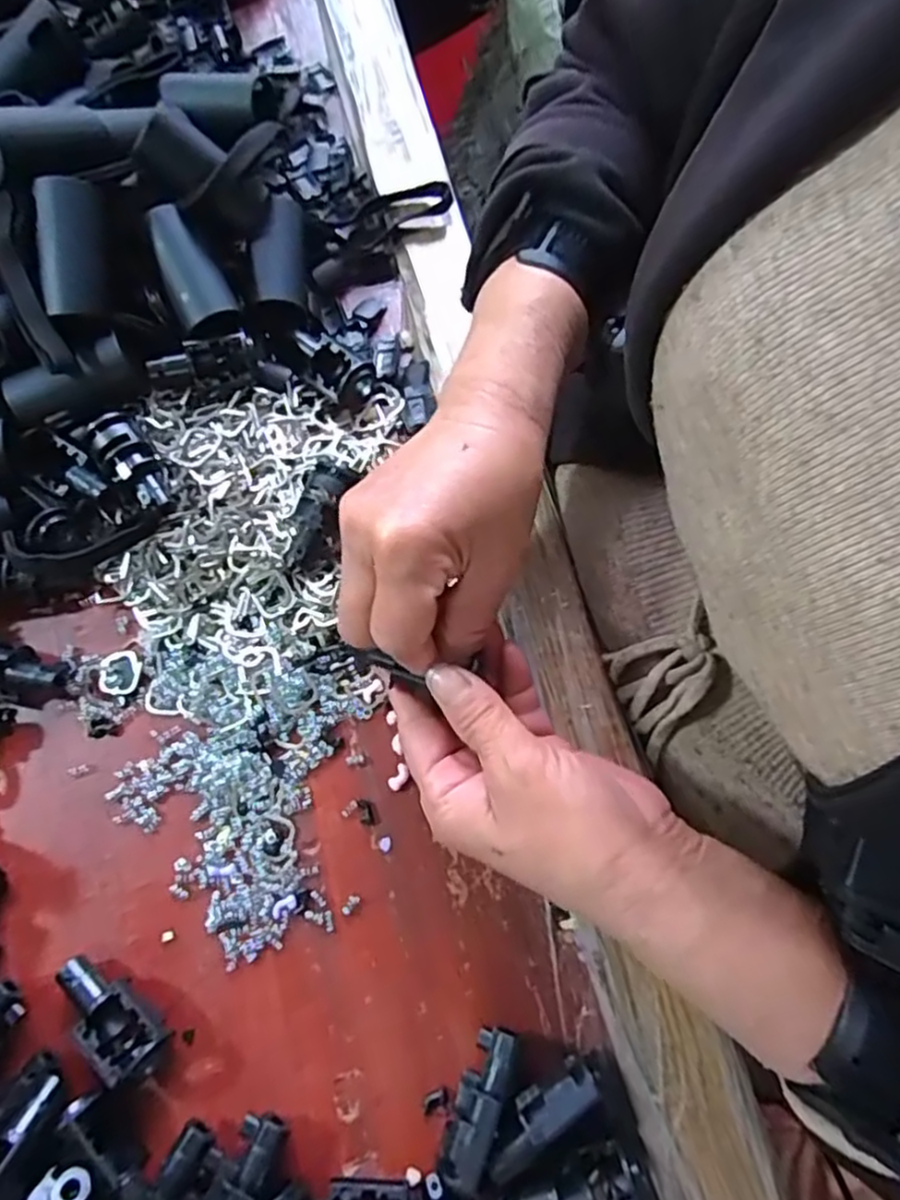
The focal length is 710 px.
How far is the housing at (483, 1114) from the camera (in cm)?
26.2
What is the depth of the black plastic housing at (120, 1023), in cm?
28.3
